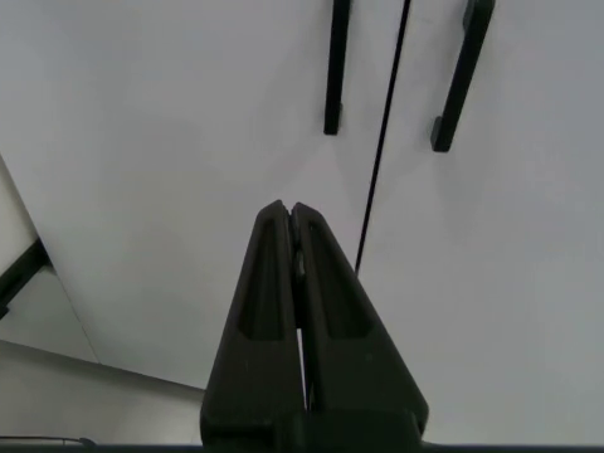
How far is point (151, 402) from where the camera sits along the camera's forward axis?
2.301 ft

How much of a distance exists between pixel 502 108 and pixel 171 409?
0.68 meters

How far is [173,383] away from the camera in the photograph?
727 millimetres

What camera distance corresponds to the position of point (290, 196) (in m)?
0.40

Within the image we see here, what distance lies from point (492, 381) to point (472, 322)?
0.394 feet

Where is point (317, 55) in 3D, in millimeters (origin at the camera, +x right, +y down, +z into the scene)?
(11, -130, 312)

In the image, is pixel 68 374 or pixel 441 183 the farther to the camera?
pixel 68 374

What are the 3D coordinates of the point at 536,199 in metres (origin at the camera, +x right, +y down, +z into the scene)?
(0.200, -0.023, 0.370)

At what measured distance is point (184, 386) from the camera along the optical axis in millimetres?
724

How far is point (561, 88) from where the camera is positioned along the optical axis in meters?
0.31

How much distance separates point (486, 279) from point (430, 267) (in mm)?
57

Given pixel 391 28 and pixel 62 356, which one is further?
pixel 62 356

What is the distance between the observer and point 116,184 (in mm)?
415

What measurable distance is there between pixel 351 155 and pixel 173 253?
9.59 inches

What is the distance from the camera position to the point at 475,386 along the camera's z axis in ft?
1.80

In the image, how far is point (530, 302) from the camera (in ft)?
1.46

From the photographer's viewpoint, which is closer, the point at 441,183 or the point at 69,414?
the point at 441,183
